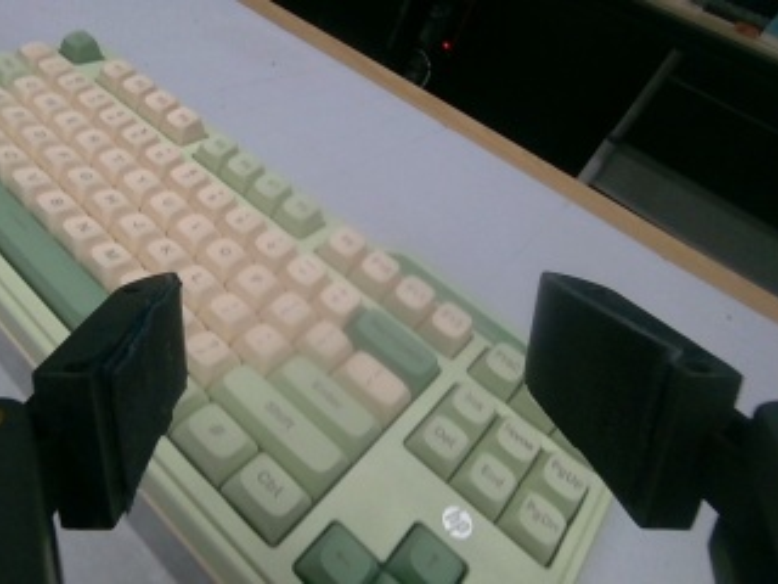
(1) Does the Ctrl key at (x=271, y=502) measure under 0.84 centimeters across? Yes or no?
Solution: No.
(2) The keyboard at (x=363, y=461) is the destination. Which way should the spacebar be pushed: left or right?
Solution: Right.
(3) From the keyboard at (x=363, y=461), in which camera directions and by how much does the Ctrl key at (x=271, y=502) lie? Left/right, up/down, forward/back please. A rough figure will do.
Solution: Left: 3 centimeters, down: 1 centimeter and back: 2 centimeters.
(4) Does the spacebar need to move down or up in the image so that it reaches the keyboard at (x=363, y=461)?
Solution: Down.
